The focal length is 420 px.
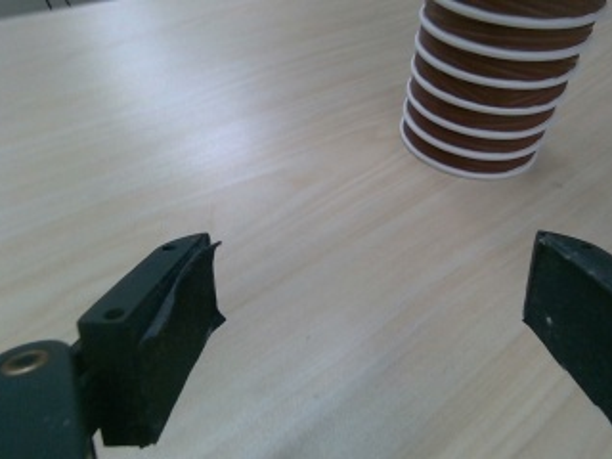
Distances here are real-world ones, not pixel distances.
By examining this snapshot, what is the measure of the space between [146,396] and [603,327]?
80 millimetres

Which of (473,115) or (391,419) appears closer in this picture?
(391,419)

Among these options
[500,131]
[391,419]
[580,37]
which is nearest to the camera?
[391,419]

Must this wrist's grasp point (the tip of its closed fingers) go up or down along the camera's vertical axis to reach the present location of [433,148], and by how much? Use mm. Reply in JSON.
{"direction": "up", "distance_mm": 56}

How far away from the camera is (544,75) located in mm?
193

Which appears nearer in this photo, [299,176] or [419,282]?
[419,282]

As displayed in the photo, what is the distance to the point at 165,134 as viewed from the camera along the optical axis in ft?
0.90

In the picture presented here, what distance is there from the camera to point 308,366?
0.17 metres

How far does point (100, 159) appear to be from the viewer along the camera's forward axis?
25.8 centimetres

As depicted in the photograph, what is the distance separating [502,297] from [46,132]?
29.0cm

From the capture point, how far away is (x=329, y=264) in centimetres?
20.0

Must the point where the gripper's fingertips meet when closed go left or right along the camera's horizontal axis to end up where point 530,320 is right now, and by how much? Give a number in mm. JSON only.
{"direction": "right", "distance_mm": 36}

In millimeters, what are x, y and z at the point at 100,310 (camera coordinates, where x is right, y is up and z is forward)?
(-33, -13, 69)

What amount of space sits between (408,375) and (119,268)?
14.0 centimetres

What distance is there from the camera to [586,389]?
0.248 feet

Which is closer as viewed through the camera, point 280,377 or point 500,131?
point 280,377

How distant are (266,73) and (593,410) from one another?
0.978ft

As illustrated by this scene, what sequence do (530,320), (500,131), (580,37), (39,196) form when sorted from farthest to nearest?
(39,196)
(500,131)
(580,37)
(530,320)

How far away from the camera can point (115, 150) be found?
26.5cm

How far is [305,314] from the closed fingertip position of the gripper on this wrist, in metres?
0.08

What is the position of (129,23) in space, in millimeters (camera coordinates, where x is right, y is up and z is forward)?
(-165, 193, 398)

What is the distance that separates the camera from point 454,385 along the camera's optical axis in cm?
15.8

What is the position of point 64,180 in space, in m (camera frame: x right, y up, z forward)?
(-0.138, 0.028, 0.246)

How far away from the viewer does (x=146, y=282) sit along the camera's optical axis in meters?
0.08

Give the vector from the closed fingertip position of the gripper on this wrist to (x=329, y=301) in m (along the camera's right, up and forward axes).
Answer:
(-0.006, -0.025, 0.073)

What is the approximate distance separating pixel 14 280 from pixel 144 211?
6.5 centimetres
